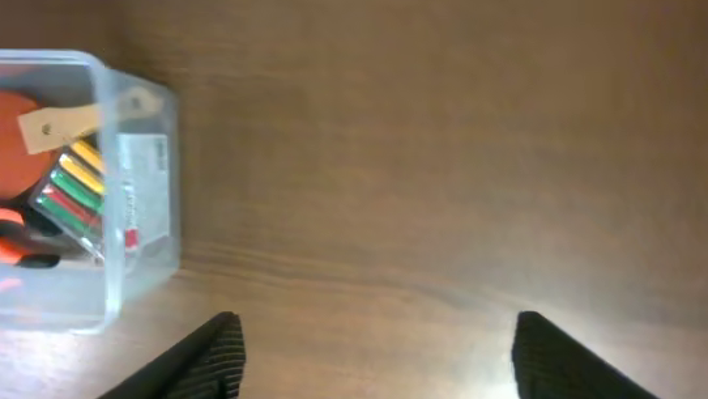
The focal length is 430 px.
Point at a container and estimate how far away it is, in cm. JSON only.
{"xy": [69, 297], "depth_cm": 34.9}
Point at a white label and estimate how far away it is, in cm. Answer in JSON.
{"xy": [145, 148], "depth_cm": 31.0}
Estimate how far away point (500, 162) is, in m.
0.335
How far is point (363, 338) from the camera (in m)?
0.362
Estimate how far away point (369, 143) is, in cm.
34.6
